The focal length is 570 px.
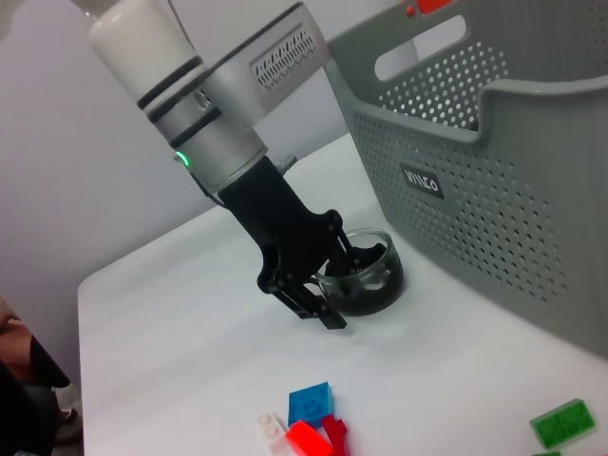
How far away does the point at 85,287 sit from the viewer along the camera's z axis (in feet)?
2.58

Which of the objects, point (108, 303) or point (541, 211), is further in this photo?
point (108, 303)

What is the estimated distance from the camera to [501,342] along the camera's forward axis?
41.1cm

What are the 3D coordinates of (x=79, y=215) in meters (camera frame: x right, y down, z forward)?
(-0.314, -0.022, 0.790)

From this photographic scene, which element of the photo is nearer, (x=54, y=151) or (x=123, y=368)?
(x=123, y=368)

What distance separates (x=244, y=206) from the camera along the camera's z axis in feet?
1.36

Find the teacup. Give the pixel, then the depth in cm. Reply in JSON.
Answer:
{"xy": [373, 277], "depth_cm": 47.7}

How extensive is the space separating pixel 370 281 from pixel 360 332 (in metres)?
0.04

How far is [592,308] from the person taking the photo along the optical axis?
0.34 metres

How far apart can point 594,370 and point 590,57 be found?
13.56 inches

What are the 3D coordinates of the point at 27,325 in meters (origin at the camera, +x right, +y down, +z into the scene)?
(-0.398, 0.132, 0.818)

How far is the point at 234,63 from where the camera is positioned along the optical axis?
36.1 centimetres

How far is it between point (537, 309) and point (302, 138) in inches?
21.51

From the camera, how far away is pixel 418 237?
51.5 centimetres

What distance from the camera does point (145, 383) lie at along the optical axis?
0.55 metres

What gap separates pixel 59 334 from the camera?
83.9 cm

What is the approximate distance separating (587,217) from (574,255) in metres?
0.03

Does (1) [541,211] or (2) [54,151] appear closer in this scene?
(1) [541,211]
